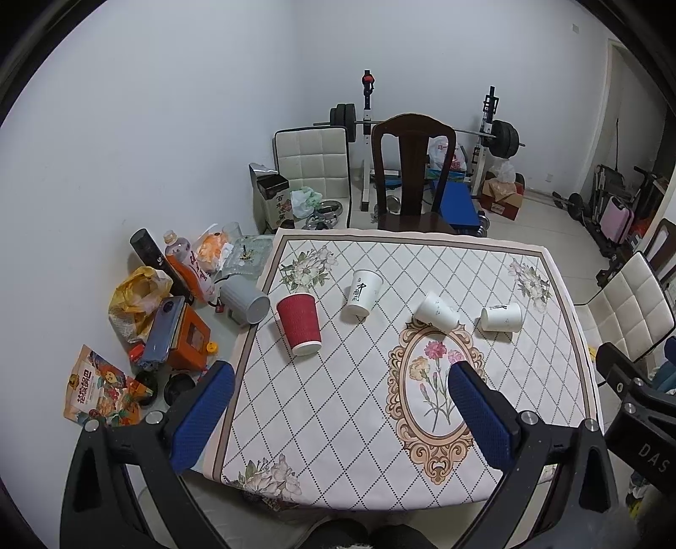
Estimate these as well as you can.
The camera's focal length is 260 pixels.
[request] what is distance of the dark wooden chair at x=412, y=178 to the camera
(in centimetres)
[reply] 119.2 centimetres.
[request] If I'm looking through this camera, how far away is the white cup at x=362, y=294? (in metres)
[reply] 0.553 metres.
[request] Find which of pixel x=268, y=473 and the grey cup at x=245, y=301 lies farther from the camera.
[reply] The grey cup at x=245, y=301.
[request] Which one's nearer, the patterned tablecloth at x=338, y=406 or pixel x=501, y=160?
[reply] The patterned tablecloth at x=338, y=406.
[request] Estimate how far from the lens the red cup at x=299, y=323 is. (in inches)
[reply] 19.9 inches.
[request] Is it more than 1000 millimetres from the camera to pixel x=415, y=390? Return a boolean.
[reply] False
